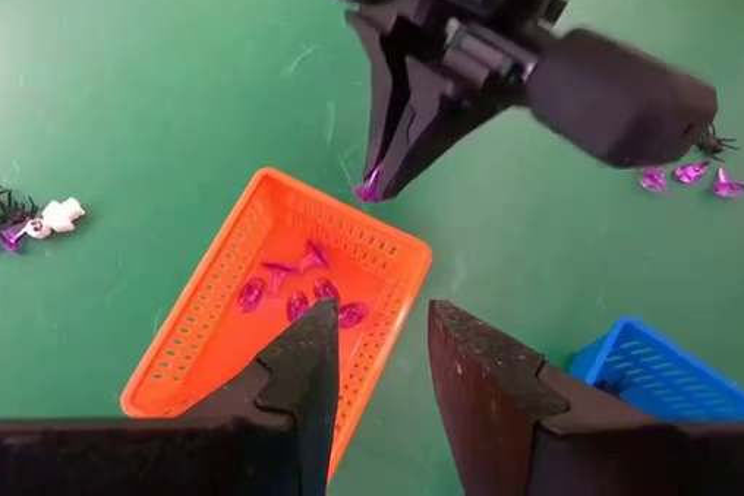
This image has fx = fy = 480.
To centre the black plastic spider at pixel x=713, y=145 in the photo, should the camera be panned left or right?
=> right
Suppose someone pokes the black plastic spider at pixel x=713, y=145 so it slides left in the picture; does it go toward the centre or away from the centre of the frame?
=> toward the centre
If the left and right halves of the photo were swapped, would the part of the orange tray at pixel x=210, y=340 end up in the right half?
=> yes
